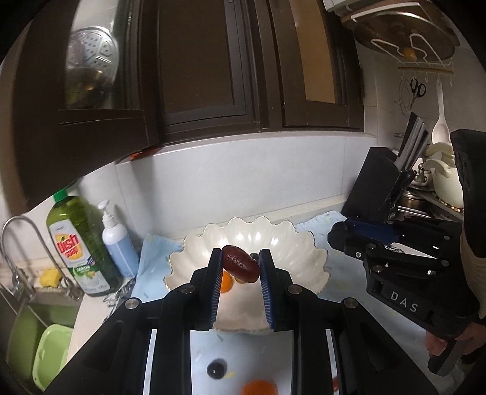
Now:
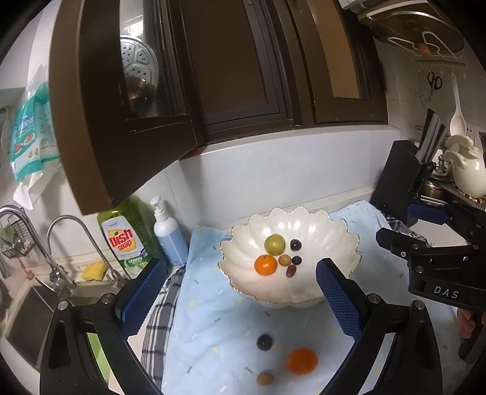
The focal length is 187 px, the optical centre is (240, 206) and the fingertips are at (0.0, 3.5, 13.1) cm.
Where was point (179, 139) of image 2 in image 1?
[125, 136]
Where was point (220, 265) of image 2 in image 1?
[166, 280]
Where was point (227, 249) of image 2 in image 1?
[176, 262]
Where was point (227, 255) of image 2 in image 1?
[177, 268]
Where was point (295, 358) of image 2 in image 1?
[251, 391]
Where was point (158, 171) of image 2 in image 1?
[94, 168]
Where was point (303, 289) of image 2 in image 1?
[260, 311]
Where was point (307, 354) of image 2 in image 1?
[265, 387]
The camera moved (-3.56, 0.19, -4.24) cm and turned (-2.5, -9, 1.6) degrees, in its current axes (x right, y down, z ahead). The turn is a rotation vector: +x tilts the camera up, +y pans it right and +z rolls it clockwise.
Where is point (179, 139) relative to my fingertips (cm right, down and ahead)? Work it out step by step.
Match in image 1: (125, 136)
Lens distortion: too large to triangulate
Depth by eye ≈ 28.6 cm
Right of the camera ≈ -10.2 cm
Down from the camera ≈ -11.2 cm
From the fingertips = (right, down, depth) - fingertips = (-10.2, -11.2, 28.6) - (0.0, 3.5, 13.1) = (-10.2, -14.7, 15.5) cm
Would closing now pinch that exact spot? no
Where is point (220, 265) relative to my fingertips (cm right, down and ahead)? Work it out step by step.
Match in image 1: (166, 280)
Lens distortion: too large to triangulate
Depth by eye ≈ 33.2 cm
Right of the camera ≈ -3.7 cm
Down from the camera ≈ 10.8 cm
From the fingertips = (right, down, depth) - fingertips = (-3.7, 10.8, 33.2) - (0.0, 3.5, 13.1) = (-3.7, 7.3, 20.1) cm
Would closing now pinch that exact spot? no
